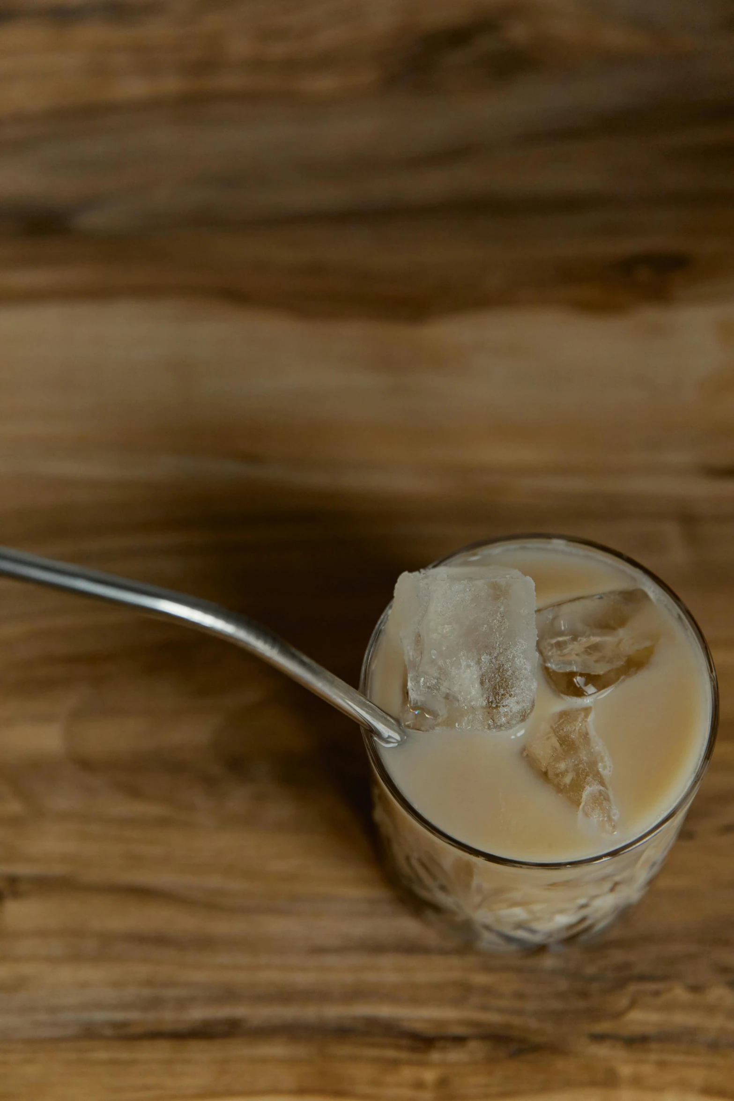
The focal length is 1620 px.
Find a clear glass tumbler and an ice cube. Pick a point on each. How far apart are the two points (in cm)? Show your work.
Clear glass tumbler: at (505, 882), depth ≈ 37.8 cm
Ice cube: at (467, 646), depth ≈ 37.9 cm
Offset in the image plane ≈ 5.6 cm
Depth offset = 37.9 − 37.8 = 0.1 cm
Straight-line distance = √(offset in the image plane² + depth offset²) = √(5.6² + 0.1²) = 5.6 cm
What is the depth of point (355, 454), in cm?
48.5
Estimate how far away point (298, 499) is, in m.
0.479
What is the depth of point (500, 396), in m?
0.492
